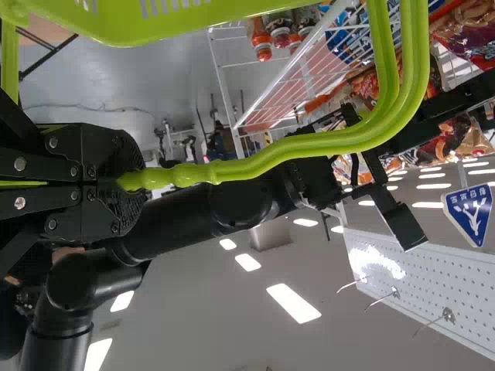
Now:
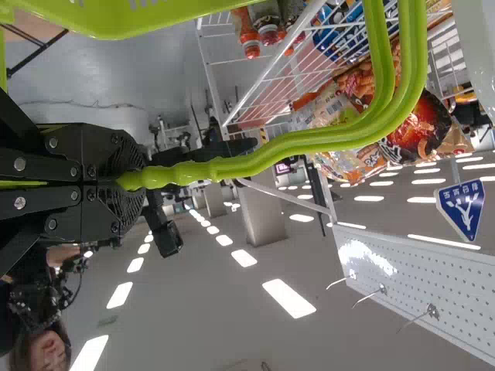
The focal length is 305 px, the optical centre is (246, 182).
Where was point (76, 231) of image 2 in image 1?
on the gripper
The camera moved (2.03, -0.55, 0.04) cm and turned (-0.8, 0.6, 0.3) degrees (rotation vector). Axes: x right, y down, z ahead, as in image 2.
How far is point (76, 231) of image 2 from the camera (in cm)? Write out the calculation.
Match in image 1: it moves with the camera, so can't triangulate
Estimated depth ≈ 13.9 cm
